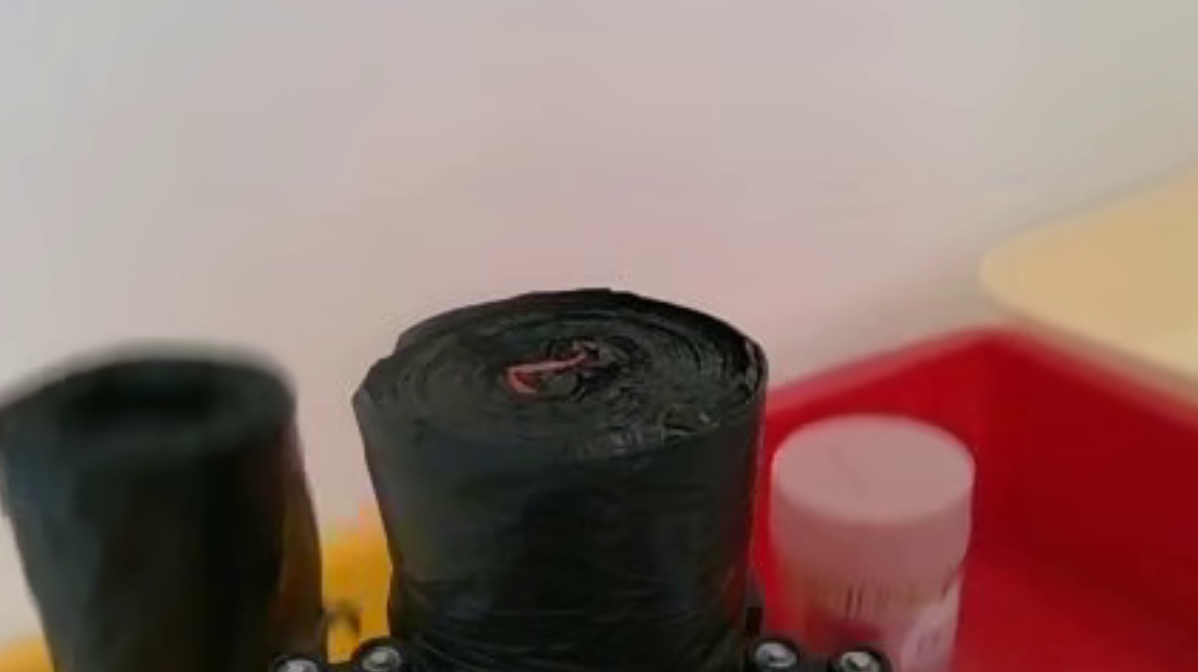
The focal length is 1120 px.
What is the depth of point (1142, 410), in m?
0.310
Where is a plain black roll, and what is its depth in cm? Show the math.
Pixel: (156, 554)
Edge pixels: (48, 654), (320, 566)
Apparent size = √((320 − 48)² + (654 − 566)²) = 286 px
True size ≈ 4.4 cm
Depth = focal length × true size / apparent size = 1120 × 4.4 / 286 = 17.2 cm
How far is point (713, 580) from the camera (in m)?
0.137
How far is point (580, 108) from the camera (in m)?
0.367
